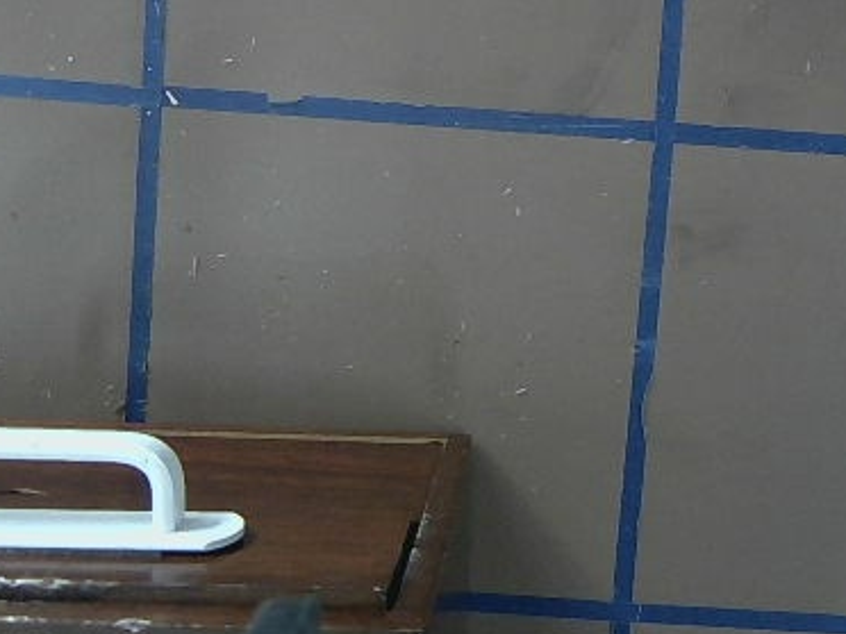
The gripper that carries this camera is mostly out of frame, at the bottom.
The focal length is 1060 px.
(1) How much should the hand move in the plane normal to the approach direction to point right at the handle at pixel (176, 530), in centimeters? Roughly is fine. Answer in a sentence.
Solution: Aligning the claw with the handle at pixel (176, 530) in the end effector's frame takes 15 cm left and 7 cm down.
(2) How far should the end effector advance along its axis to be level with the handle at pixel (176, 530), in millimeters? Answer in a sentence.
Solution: The axial distance from the jaws to the handle at pixel (176, 530) is 214 mm.
